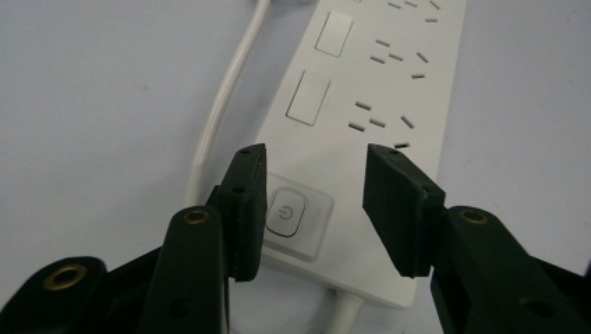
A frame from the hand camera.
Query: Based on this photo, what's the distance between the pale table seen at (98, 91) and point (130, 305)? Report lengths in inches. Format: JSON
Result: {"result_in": 5.5}
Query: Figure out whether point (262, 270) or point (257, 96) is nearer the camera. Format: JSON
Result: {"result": "point (262, 270)"}
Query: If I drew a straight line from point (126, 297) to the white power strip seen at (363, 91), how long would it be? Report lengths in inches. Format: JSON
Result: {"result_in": 5.1}
